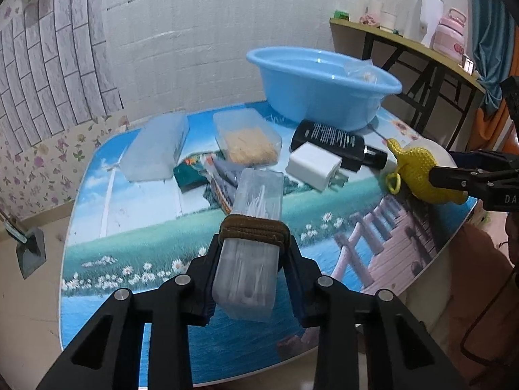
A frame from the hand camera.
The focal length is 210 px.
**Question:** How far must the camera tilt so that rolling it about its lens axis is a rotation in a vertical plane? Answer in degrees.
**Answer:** 48

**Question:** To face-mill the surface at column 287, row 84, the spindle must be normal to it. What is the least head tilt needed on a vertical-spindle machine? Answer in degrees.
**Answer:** 68

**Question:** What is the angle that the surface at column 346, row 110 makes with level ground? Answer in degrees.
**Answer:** 74

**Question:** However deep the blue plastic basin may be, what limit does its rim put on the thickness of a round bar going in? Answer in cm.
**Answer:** 23.9

